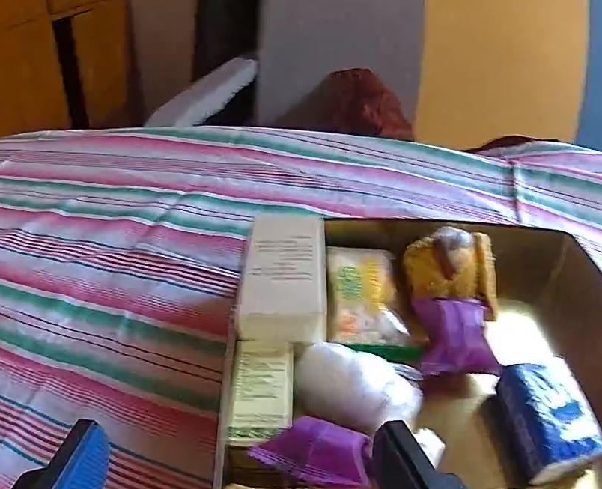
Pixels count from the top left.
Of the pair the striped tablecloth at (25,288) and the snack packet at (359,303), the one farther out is the striped tablecloth.
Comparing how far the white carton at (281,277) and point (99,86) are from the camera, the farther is point (99,86).
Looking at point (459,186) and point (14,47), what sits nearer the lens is point (459,186).
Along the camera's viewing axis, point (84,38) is 1.08 m out.
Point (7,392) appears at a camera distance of 0.26 m.
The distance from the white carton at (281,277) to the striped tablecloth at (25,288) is 0.24 m.
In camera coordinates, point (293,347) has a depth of 0.27 m.
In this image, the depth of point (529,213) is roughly 0.48 m.
